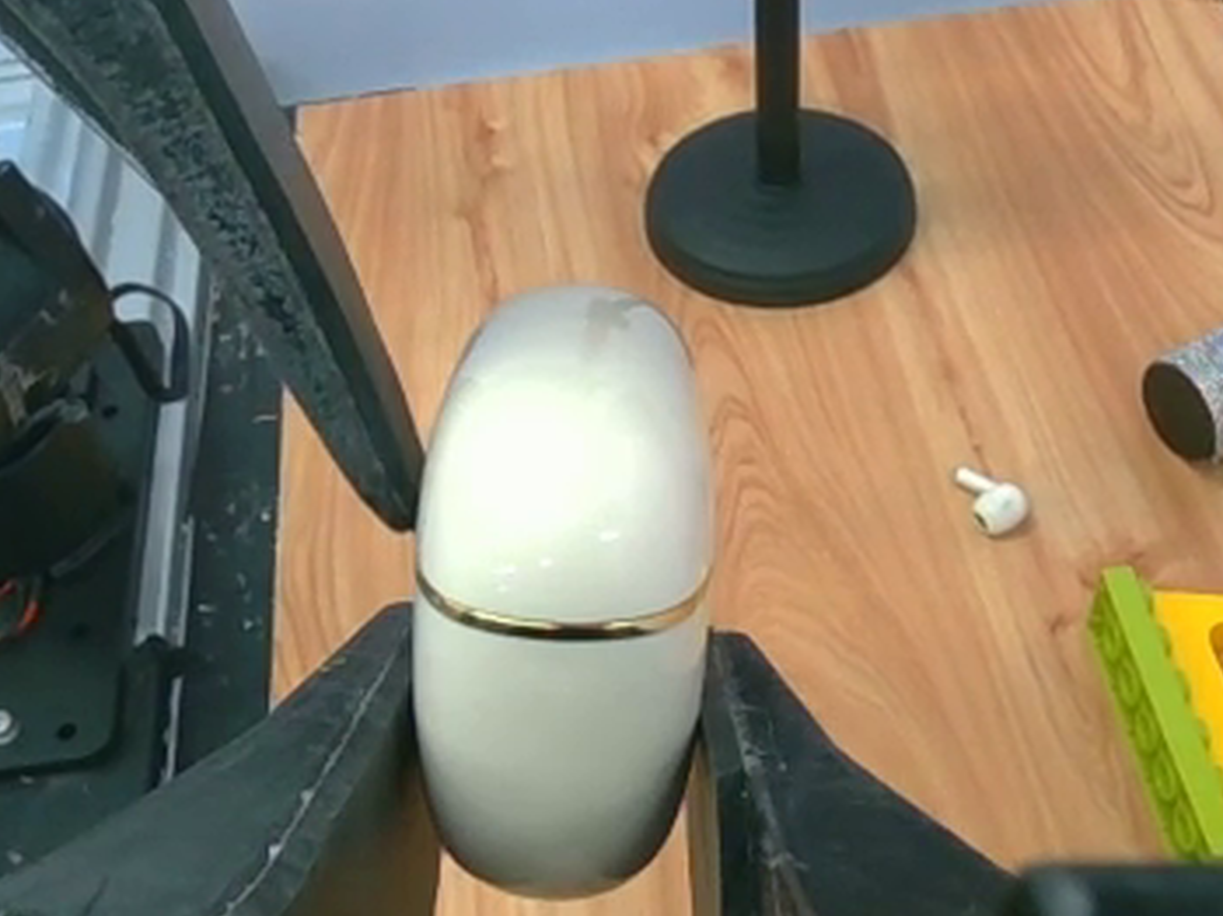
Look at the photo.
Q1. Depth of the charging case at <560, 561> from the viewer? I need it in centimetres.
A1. 10.2 centimetres

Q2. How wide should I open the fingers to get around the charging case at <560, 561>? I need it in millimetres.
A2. 21 millimetres

